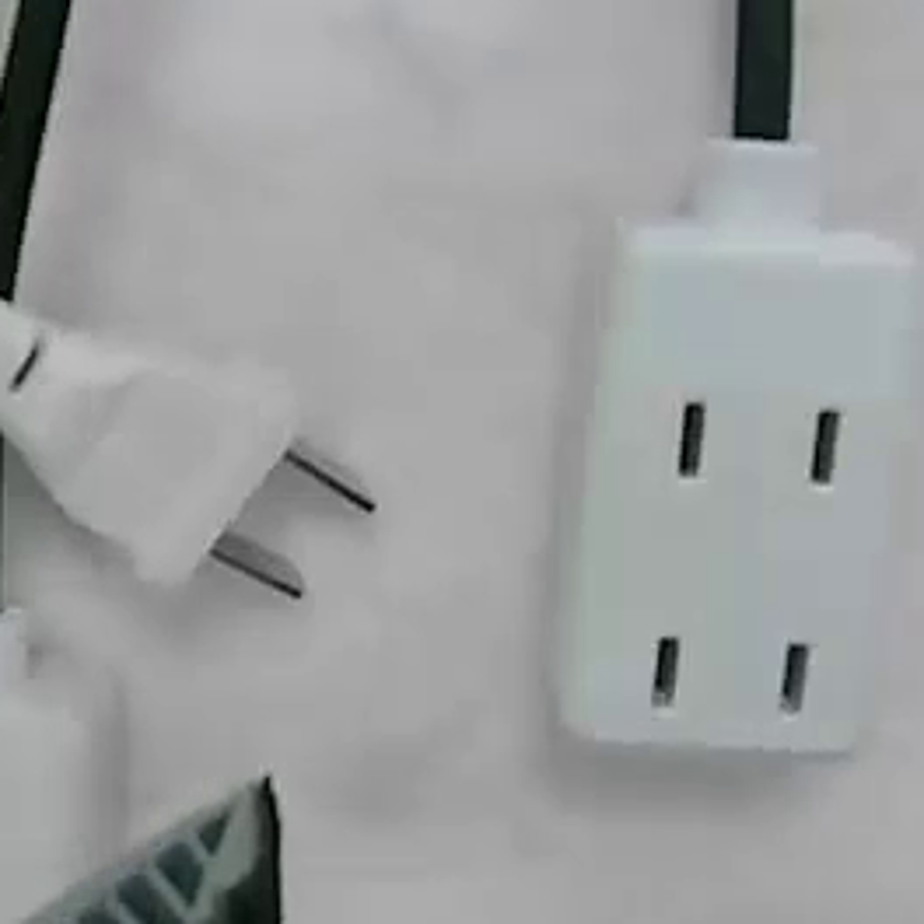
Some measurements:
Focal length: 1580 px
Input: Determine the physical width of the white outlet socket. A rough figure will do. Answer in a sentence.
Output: The estimated width of the white outlet socket is 3 cm.
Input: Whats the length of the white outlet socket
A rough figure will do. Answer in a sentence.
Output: Tip to tip, the white outlet socket measures about 6 cm.
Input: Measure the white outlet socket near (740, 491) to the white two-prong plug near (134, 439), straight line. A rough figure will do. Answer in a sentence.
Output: The actual distance between the white outlet socket and the white two-prong plug is close to 6 cm.
